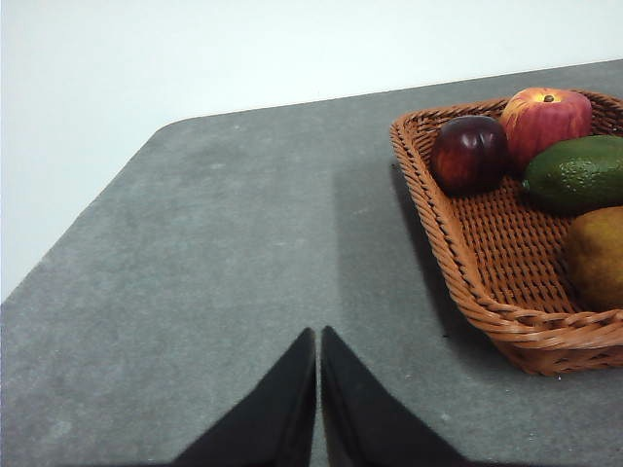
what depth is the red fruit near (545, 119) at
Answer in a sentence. The depth is 34.5 cm.
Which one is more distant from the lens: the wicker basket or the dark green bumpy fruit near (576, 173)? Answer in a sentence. I'd go with the dark green bumpy fruit.
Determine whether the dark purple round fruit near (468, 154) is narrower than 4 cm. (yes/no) No
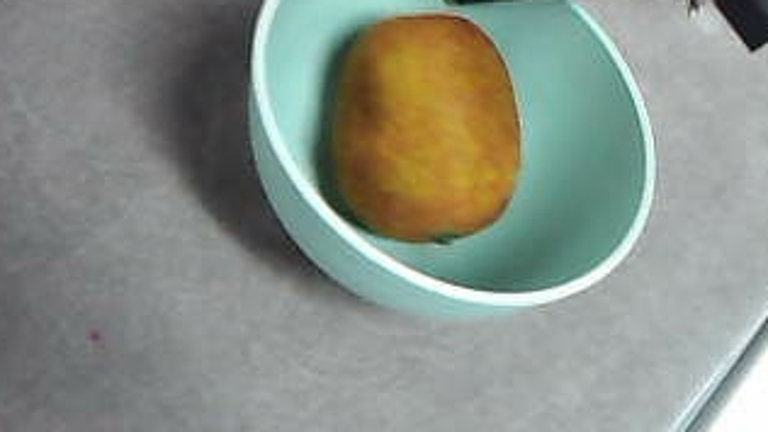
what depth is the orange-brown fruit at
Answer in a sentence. The depth is 32.1 cm.
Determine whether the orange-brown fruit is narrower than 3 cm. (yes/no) No
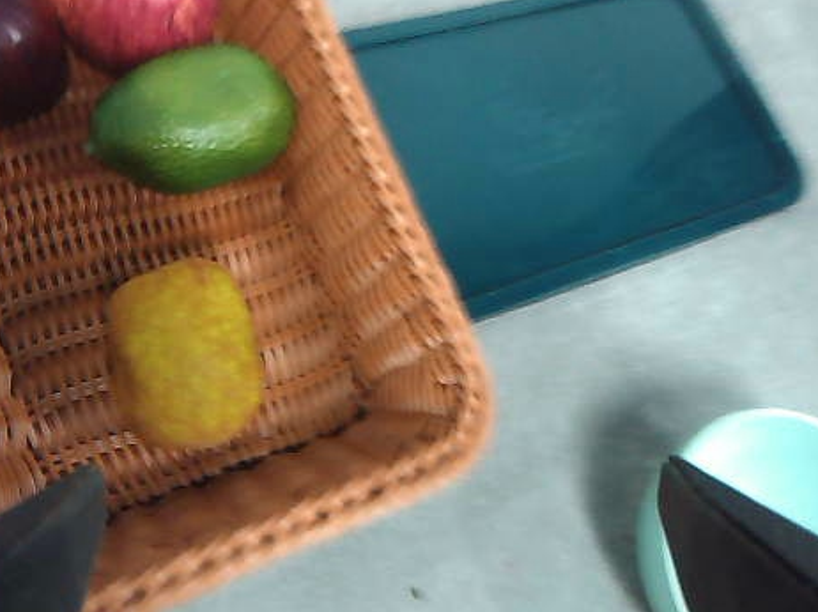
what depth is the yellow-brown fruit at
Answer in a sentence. The depth is 28.6 cm.
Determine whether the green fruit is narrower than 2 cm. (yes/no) No
